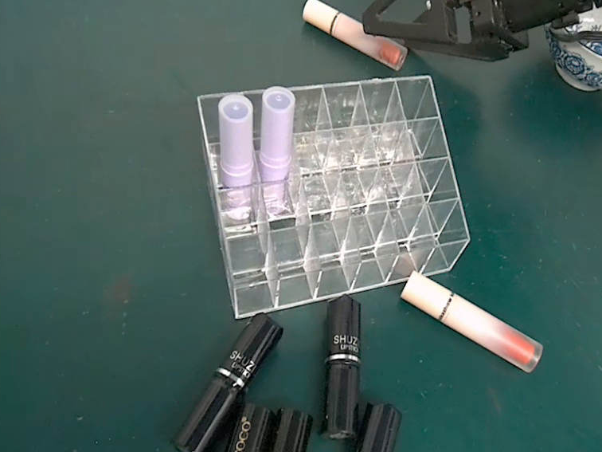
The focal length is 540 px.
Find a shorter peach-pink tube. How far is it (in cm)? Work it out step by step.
Location: (322, 16)
Endpoints: (304, 6), (404, 61)
Apparent span = sqrt((404 - 304)^2 + (61 - 6)^2) = 114 px
True span ≈ 9.2 cm
Distance from the camera = focal length * true span / apparent span = 540 * 9.2 / 114 = 43.6 cm
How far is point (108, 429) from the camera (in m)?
0.271
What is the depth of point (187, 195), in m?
0.347
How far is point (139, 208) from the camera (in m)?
0.334
